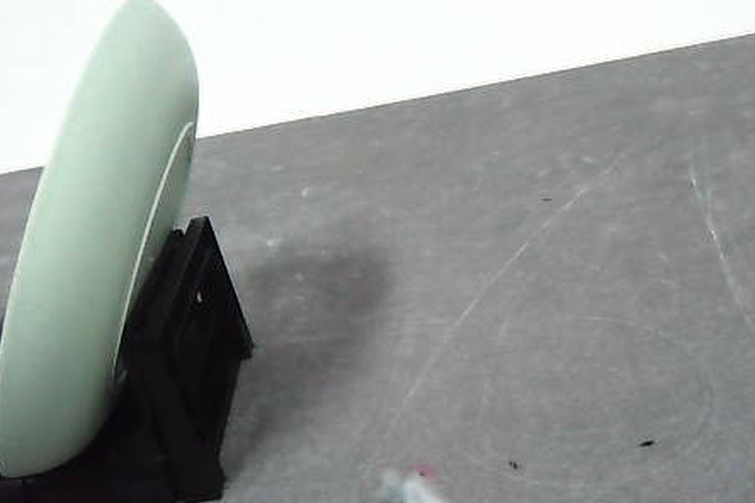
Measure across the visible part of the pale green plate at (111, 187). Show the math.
True size ≈ 17.6 cm
Opposite edges: (9, 476), (172, 20)
Apparent size = √((172 - 9)² + (476 - 20)²) = 484 px
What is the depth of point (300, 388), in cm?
37.0
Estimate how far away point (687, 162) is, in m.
0.502
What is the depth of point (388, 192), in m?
0.549
